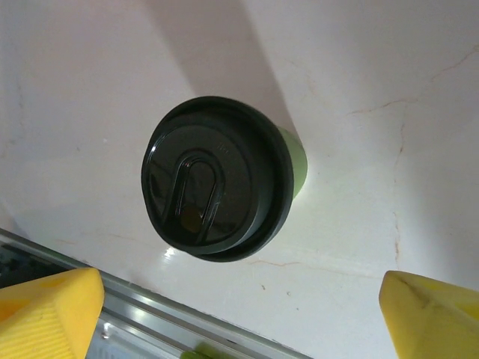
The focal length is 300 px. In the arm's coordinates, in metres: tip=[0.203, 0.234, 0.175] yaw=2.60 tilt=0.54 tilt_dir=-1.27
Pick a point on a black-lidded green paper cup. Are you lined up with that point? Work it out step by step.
Black-lidded green paper cup: pixel (218, 179)
Where the gripper would land: (323, 199)
Offset right in the picture ≈ -0.031 m
Offset up in the picture ≈ 0.028 m
Picture right, in the arm's axes = (cos(yaw), sin(yaw)) = (cos(2.60), sin(2.60)) = (-0.857, 0.516)
Picture up, in the arm's axes = (-sin(yaw), cos(yaw)) = (-0.516, -0.857)
Move = offset right × picture right + offset up × picture up = -0.031 × (-0.857, 0.516) + 0.028 × (-0.516, -0.857) = (0.012, -0.040) m
Goal = tip + move = (0.203, 0.234) + (0.012, -0.040) = (0.215, 0.194) m
Distance to move = √(0.012² + (-0.040)²) = 0.042 m
Lined up (within 0.02 m)? 0.042 ≥ 0.02, so no
